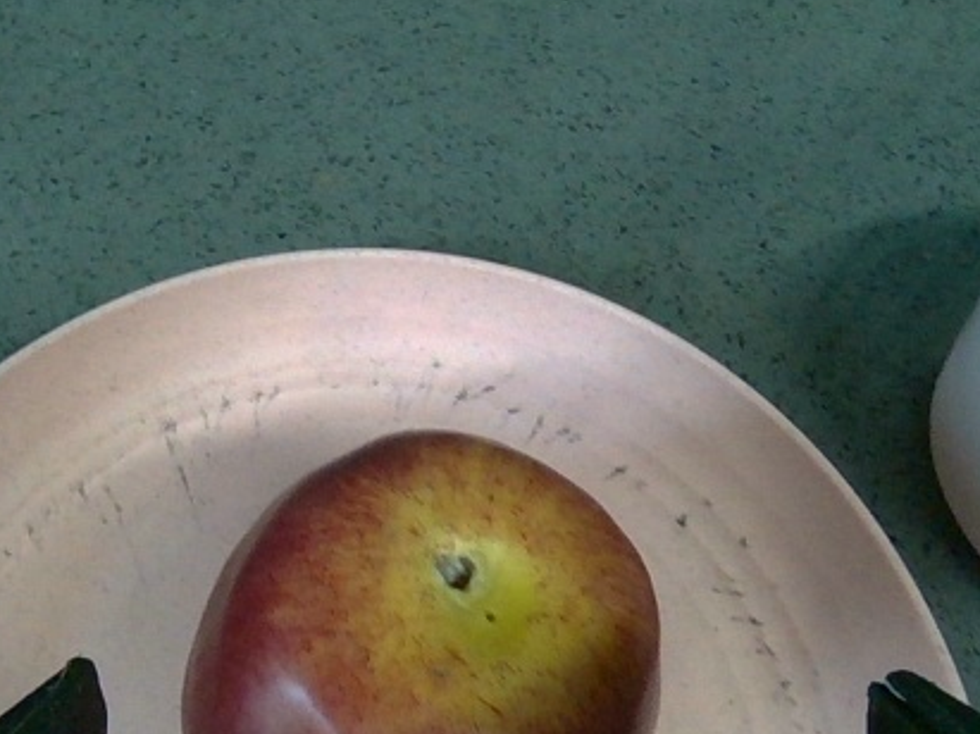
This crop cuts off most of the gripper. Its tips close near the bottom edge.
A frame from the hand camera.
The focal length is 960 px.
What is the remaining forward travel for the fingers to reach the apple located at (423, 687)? Something like 18 mm.
